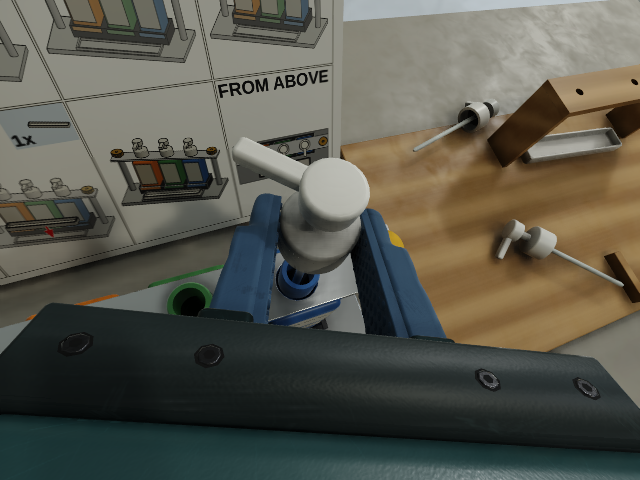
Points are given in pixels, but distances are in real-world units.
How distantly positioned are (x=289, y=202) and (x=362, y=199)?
0.036 meters

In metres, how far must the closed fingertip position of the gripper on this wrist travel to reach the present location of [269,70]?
0.179

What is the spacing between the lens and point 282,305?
211mm

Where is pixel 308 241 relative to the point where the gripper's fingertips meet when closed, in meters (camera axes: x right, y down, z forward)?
(-0.003, 0.009, -0.022)

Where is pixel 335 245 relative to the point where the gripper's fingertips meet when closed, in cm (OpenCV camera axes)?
(0.7, 1.0, -2.1)

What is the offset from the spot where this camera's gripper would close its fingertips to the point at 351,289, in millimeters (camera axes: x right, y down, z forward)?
(22, 40, 70)

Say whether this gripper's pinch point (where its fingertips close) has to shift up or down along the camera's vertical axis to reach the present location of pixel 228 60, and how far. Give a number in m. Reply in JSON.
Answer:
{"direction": "up", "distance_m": 0.126}

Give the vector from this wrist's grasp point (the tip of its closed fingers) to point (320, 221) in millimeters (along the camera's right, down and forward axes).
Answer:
(2, 2, -42)

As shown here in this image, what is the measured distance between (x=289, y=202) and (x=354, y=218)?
0.035m

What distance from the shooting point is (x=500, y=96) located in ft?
1.632

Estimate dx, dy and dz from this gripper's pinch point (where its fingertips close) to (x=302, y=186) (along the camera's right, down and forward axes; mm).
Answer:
(-4, -9, -43)

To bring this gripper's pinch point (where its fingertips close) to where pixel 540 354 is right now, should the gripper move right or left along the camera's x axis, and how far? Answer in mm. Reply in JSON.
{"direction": "right", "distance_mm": 48}

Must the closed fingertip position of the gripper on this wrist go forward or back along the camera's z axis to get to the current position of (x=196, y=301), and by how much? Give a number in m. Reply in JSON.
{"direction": "forward", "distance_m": 0.073}

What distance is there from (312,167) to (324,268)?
4.5 cm

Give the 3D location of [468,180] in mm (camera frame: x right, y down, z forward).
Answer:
(182, -73, 422)

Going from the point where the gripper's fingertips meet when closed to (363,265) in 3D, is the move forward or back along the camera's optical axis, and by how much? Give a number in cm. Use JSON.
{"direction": "back", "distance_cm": 2.5}

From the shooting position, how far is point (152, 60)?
24.0 cm

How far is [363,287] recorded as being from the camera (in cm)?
12.2

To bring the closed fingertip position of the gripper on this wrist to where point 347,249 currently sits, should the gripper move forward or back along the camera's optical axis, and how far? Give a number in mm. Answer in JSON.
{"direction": "back", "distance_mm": 20}

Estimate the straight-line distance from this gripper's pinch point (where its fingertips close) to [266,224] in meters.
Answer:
0.036
